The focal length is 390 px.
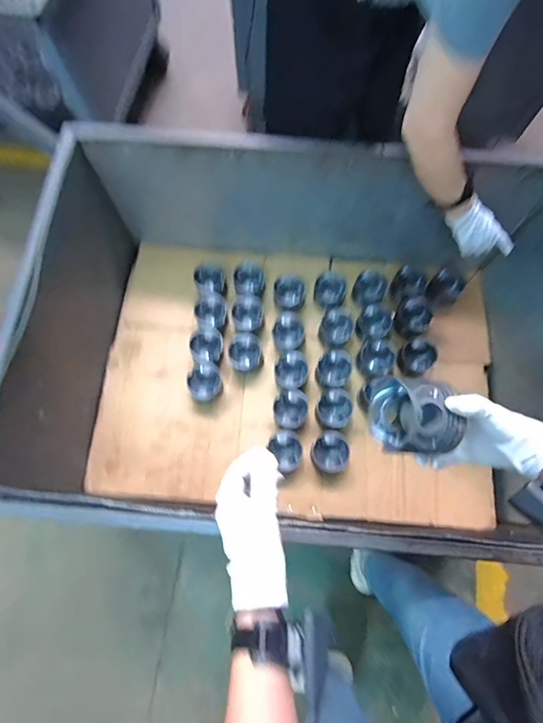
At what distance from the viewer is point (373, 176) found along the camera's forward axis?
89.0cm

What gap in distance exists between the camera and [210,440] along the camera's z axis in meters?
1.014

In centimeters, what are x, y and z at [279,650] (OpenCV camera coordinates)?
(0.7, 26.1, 35.1)

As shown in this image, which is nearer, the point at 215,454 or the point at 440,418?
the point at 440,418

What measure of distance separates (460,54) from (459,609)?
0.836m

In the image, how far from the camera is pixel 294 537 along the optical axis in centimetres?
58.2

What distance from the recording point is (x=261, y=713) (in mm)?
315

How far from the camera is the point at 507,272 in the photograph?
923mm

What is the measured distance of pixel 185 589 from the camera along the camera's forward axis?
115.8 cm

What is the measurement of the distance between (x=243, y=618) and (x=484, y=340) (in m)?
0.969

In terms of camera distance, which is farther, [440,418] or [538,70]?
[538,70]

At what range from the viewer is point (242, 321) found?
40.53 inches

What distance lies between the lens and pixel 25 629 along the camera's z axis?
4.527 ft

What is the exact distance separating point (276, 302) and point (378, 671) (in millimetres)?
1079

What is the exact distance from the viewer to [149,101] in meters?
1.708

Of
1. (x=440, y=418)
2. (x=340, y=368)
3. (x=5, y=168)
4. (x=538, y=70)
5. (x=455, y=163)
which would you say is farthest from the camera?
(x=5, y=168)

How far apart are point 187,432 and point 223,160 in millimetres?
656

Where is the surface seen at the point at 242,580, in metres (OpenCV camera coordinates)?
(-0.030, 0.221, 0.392)

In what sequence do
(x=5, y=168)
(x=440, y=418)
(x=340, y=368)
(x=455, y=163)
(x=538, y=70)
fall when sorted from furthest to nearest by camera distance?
(x=5, y=168) > (x=538, y=70) > (x=340, y=368) > (x=455, y=163) > (x=440, y=418)

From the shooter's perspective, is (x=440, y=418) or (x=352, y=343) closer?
(x=440, y=418)

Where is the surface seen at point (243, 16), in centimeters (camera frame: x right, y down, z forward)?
(-8.3, -102.6, 115.3)

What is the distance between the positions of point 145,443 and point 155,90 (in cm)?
157.4

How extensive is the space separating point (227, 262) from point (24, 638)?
149.5cm
